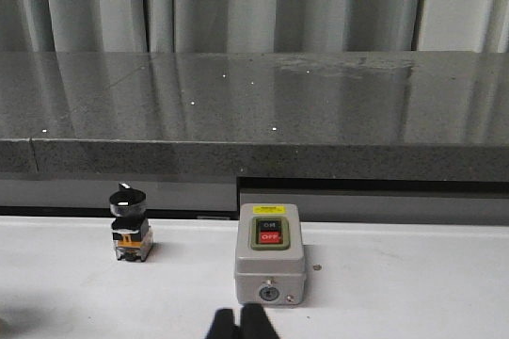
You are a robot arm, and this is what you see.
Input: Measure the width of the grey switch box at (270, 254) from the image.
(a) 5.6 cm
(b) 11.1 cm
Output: (a) 5.6 cm
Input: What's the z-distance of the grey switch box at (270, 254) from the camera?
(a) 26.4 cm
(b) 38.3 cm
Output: (b) 38.3 cm
